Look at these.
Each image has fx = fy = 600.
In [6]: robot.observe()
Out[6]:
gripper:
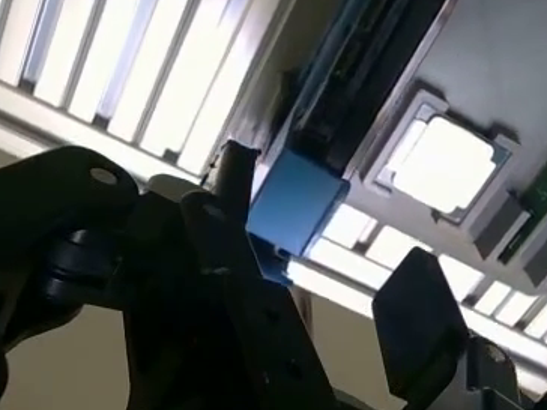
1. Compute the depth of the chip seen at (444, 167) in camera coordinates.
0.299 m
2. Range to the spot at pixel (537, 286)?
0.317 m
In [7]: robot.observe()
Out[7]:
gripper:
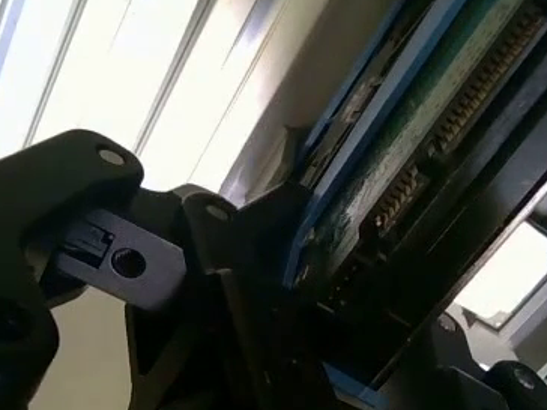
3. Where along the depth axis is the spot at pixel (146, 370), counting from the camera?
0.101 m
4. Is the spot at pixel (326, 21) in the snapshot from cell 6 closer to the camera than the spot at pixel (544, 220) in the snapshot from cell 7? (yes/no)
no
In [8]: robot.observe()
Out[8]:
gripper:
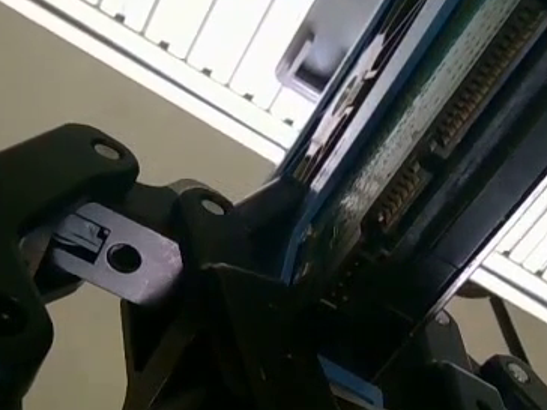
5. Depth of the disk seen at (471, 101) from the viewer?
0.102 m
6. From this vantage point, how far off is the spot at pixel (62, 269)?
0.104 m
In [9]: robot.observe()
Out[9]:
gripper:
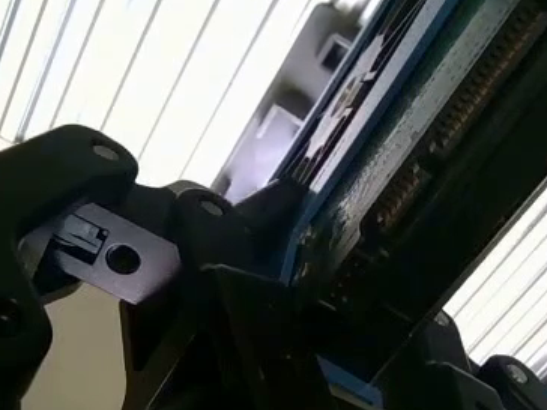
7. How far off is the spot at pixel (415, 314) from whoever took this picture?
0.109 m
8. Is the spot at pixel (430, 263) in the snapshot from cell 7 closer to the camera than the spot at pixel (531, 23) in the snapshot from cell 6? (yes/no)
yes
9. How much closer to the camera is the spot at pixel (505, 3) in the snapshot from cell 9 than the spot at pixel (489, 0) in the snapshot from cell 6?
0.179 m
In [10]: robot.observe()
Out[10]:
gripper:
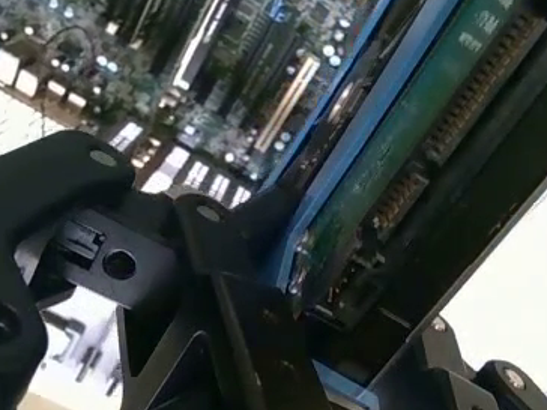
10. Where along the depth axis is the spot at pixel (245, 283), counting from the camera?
0.096 m
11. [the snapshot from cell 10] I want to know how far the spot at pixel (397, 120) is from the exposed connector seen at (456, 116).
0.014 m
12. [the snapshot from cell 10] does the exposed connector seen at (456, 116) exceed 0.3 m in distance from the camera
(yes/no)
no
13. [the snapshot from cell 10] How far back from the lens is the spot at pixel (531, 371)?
0.611 m
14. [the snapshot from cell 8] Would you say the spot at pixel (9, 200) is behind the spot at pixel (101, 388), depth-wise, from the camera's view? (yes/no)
no
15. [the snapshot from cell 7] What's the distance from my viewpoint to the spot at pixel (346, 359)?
0.113 m
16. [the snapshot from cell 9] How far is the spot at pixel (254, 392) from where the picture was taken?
0.075 m
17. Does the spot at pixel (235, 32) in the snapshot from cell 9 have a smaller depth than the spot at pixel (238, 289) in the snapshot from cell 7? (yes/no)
no
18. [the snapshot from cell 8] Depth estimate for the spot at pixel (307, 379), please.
0.082 m
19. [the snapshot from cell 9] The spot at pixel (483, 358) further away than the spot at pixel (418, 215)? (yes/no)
yes
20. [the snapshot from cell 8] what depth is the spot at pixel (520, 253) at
0.546 m
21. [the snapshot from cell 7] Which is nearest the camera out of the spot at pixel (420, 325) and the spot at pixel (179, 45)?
the spot at pixel (420, 325)
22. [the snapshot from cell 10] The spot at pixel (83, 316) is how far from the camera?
0.631 m
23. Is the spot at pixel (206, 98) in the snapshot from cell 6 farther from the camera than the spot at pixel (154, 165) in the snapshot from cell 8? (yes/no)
no
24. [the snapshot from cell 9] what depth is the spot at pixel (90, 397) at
1.752 m
